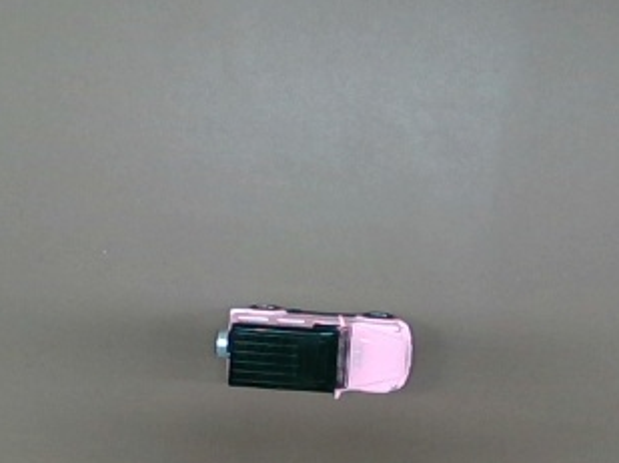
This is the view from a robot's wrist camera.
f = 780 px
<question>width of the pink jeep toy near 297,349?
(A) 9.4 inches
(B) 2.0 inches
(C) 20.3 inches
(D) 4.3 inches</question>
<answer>(B)</answer>
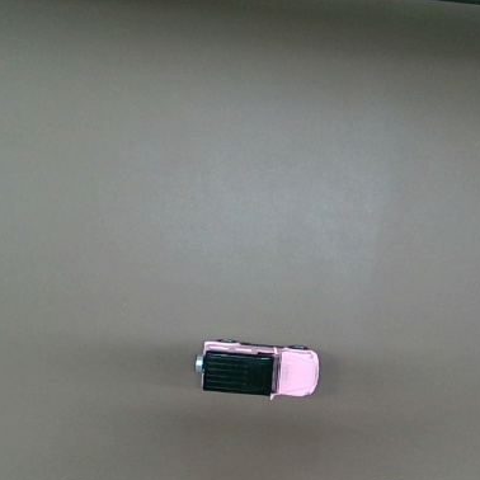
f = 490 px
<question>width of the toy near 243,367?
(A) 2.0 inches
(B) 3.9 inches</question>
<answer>(A)</answer>
